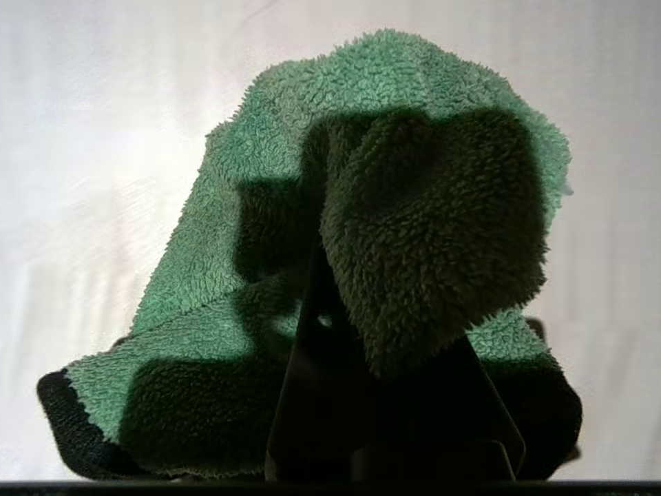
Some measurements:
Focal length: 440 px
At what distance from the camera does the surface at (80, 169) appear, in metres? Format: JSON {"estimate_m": 0.176}
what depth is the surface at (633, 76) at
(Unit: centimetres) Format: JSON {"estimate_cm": 18.4}
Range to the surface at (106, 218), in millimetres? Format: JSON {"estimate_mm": 175}
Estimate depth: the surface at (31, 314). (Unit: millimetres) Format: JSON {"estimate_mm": 173}
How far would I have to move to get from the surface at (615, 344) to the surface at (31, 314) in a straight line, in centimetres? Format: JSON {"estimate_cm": 23.9}
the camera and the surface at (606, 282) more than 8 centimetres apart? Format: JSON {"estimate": true}
